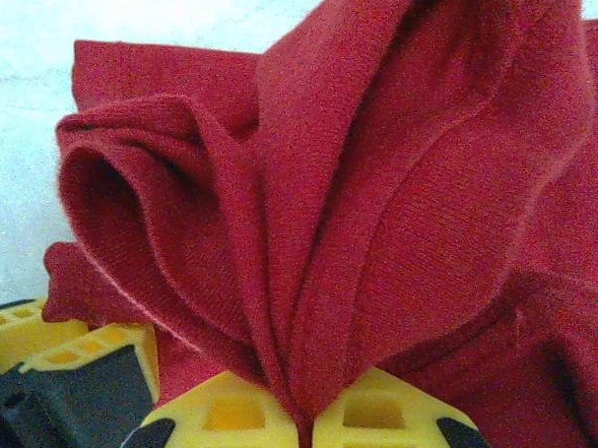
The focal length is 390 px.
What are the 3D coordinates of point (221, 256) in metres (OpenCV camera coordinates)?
(-0.014, 0.006, 0.068)

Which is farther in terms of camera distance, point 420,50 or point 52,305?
point 52,305

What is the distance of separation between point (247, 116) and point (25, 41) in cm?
11.1

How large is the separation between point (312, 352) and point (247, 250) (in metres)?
0.02

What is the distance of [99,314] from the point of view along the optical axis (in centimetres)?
18.1

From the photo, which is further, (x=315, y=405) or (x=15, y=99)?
(x=15, y=99)

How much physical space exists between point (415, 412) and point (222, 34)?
0.17 m

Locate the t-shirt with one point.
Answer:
[431, 190]

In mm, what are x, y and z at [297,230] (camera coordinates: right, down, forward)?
(0, 1, 65)

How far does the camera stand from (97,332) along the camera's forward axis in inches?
6.52

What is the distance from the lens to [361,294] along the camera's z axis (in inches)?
2.61

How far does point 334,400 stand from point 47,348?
0.17 metres

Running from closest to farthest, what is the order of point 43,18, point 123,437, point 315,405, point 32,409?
point 315,405 → point 32,409 → point 123,437 → point 43,18

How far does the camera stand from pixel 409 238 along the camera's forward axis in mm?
68

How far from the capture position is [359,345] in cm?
6.6

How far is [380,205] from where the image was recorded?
66mm

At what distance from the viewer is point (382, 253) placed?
0.221ft

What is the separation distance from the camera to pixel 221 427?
0.231 feet
